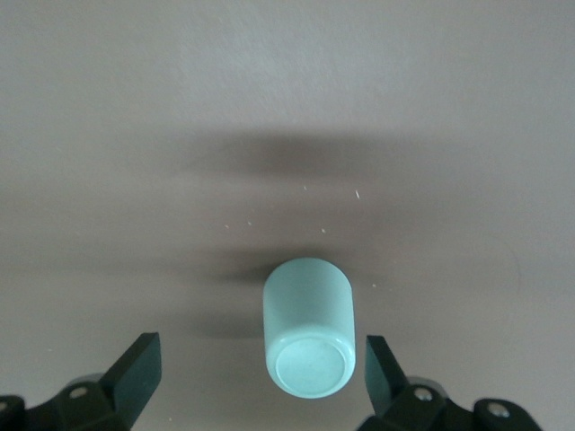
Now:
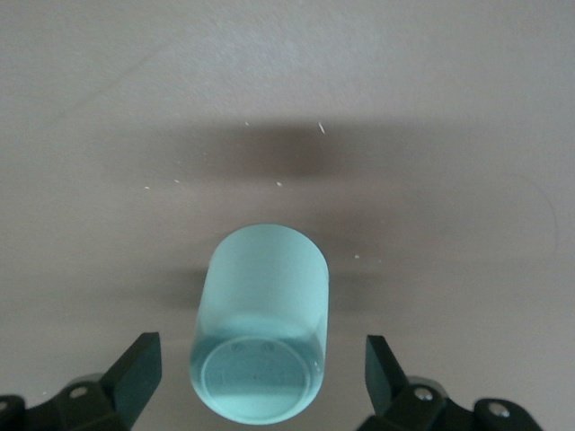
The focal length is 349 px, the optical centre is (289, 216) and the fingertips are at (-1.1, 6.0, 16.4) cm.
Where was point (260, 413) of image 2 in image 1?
[312, 390]
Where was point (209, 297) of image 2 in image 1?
[274, 312]
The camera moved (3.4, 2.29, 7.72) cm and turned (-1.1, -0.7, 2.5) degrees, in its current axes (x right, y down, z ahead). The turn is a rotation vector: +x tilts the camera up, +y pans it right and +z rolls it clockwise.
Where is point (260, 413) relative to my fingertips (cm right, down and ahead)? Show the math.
Match in image 1: (312, 390)
Lens distortion: small
With the camera's turn undone = (312, 390) rotated by (1.1, 0.7, -2.5) degrees = (323, 381)
Shift in x = 323 - 260 = 63 px
Pixels from centre = 323 - 289 = 34 px
Depth = (focal length * move right - pixels from centre * move ahead) / shift = (349 * 3.4 - 34 * 7.72) / 63 = (1186.6 - 262.48) / 63 = 924.12 / 63 = 14.7 cm
Right of the camera = (x - centre x) * depth / focal length = (260 - 289) * 14.7 / 349 = -1.2 cm
Down from the camera = (y - centre y) * depth / focal length = (413 - 216) * 14.7 / 349 = 8.3 cm
Offset = (right, down, depth) - fingertips = (-1.2, 8.3, 14.7) - (-1.1, 6.0, 16.4) = (-0.1, 2.3, -1.7) cm
Would the fingertips close on that exact spot? no
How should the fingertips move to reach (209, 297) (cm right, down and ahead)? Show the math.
Match in image 1: (274, 312)
Lens distortion: small
With the camera's turn undone = (274, 312) rotated by (1.1, 0.7, -2.5) degrees = (282, 305)
Shift in x = 282 - 209 = 73 px
Pixels from centre = 282 - 289 = -7 px
Depth = (focal length * move right - pixels from centre * move ahead) / shift = (349 * 3.4 - (-7) * 7.72) / 73 = (1186.6 - (-54.04)) / 73 = 1240.64 / 73 = 17.0 cm
Right of the camera = (x - centre x) * depth / focal length = (209 - 289) * 17.0 / 349 = -3.9 cm
Down from the camera = (y - centre y) * depth / focal length = (297 - 216) * 17.0 / 349 = 3.9 cm
Offset = (right, down, depth) - fingertips = (-3.9, 3.9, 17.0) - (-1.1, 6.0, 16.4) = (-2.8, -2.1, 0.6) cm
Would the fingertips close on that exact spot? no
